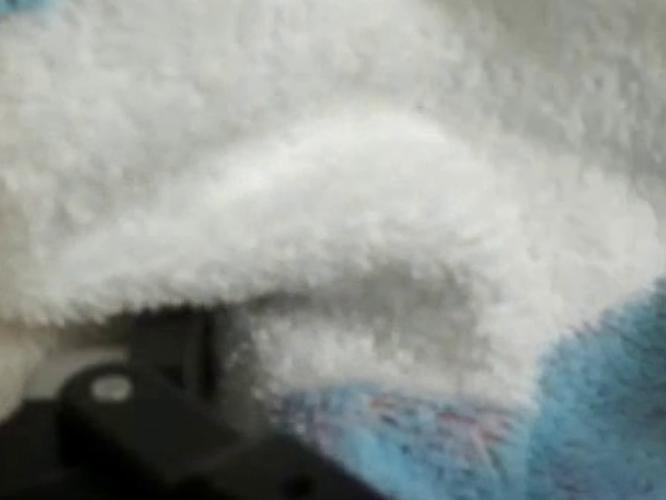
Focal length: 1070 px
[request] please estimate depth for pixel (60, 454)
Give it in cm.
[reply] Roughly 11.3 cm.
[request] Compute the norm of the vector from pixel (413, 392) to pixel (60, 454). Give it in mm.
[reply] Roughly 52 mm.
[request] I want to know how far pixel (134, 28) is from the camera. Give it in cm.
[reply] Roughly 11.6 cm.
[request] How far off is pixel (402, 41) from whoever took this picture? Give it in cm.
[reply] Roughly 12.9 cm.
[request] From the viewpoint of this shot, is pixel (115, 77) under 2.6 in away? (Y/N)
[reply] N.
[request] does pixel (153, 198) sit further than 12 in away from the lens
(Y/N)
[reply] N.
